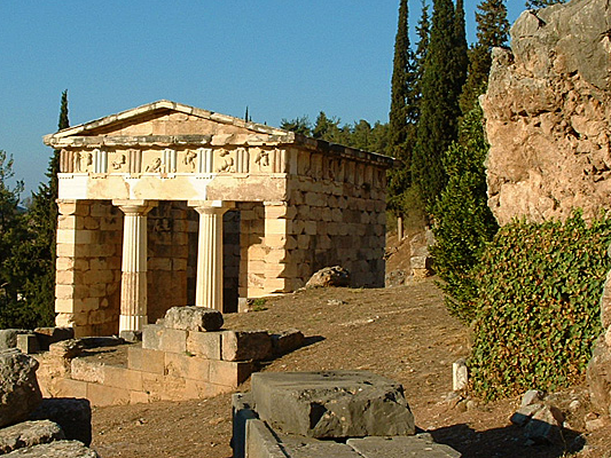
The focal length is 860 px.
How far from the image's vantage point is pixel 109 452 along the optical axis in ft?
32.5

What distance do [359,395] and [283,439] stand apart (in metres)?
0.64

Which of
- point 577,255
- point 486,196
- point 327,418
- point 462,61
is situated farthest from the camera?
point 462,61

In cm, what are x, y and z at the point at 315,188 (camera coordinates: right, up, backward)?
(25, 97, -2057)

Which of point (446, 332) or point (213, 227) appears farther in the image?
point (213, 227)

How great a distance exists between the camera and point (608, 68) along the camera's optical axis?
803 centimetres

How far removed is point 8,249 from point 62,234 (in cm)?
1243

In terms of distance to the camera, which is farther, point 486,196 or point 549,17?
point 486,196

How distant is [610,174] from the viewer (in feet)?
27.6

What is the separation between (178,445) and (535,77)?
567 centimetres

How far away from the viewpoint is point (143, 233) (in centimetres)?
2044

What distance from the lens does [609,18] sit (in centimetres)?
793

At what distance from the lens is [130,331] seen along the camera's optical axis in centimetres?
1719

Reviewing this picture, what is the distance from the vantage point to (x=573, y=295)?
816cm

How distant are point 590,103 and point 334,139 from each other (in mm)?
44476

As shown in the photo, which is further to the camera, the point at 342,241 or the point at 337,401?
the point at 342,241

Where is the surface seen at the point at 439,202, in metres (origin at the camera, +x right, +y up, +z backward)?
(1.75, 0.35, -11.28)

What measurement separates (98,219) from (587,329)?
1581 cm

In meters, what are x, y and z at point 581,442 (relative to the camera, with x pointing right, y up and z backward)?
(2.20, -1.70, -6.96)

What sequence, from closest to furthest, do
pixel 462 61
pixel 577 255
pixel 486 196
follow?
1. pixel 577 255
2. pixel 486 196
3. pixel 462 61

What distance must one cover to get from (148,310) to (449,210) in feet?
43.8

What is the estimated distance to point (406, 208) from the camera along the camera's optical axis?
35.6 metres

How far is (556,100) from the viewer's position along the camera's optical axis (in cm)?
866
